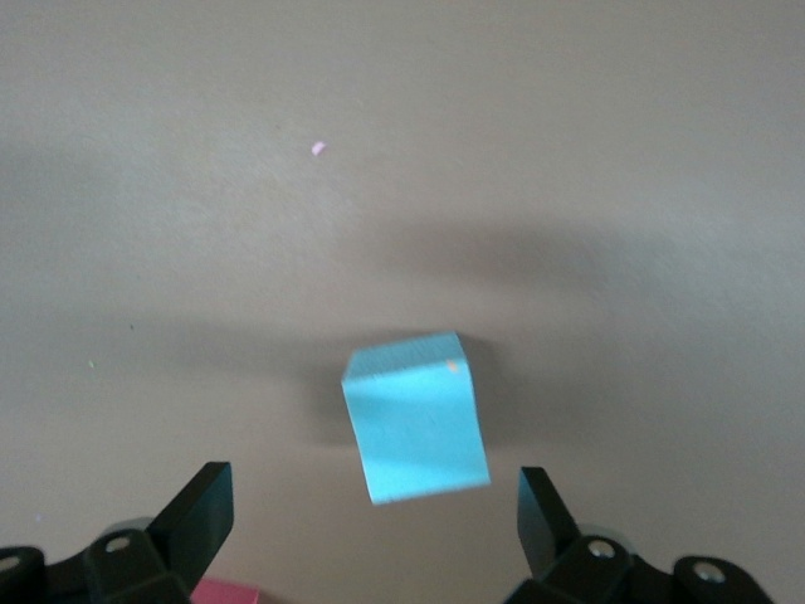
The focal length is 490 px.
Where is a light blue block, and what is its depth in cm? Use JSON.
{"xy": [416, 430], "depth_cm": 22.8}
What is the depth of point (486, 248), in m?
0.272
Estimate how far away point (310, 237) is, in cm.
27.0
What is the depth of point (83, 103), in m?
0.256
